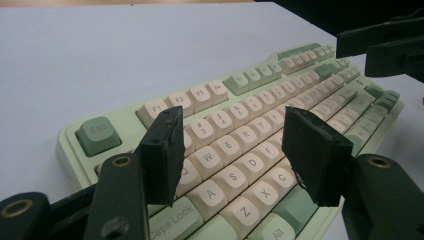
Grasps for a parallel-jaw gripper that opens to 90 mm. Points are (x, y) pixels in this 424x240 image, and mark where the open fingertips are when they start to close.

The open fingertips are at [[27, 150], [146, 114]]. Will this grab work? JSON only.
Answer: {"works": false, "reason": "blocked"}

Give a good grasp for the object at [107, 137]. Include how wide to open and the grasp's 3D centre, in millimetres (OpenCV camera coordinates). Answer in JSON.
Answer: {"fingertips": [[62, 152], [130, 123]], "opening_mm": 39, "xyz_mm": [-65, 10, 125]}

